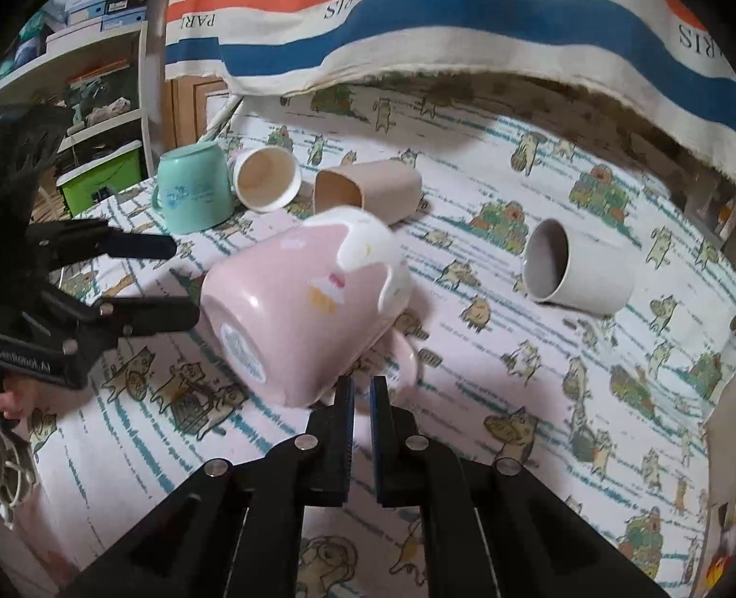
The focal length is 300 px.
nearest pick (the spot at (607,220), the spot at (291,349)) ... spot at (291,349)
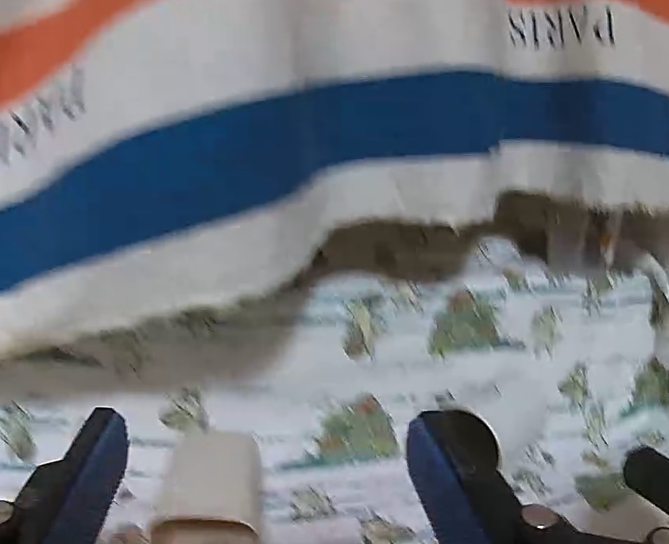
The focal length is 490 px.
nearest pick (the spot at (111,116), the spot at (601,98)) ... spot at (111,116)
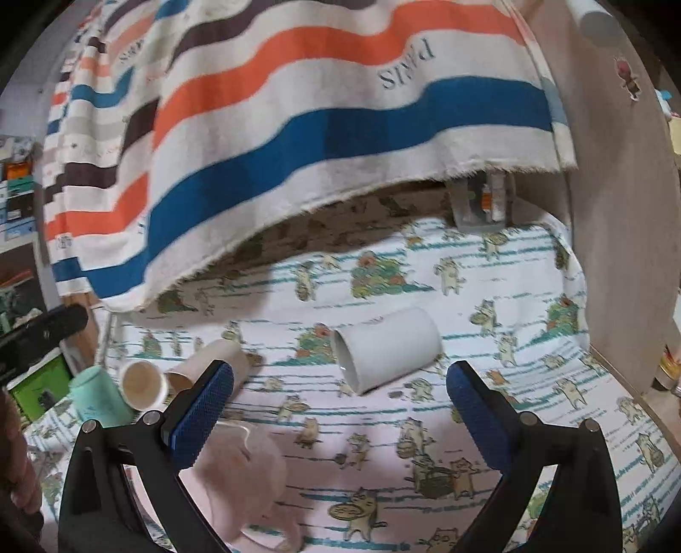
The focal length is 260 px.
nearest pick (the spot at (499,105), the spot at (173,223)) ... spot at (499,105)
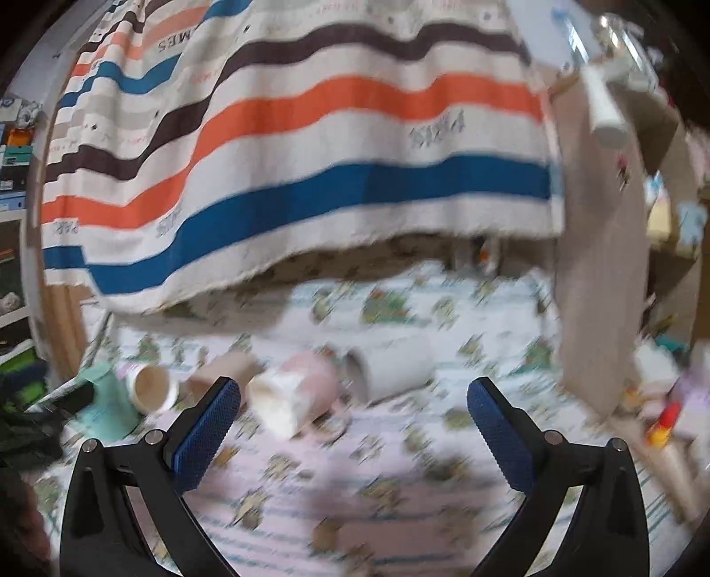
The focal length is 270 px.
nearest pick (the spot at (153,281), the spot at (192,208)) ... spot at (192,208)
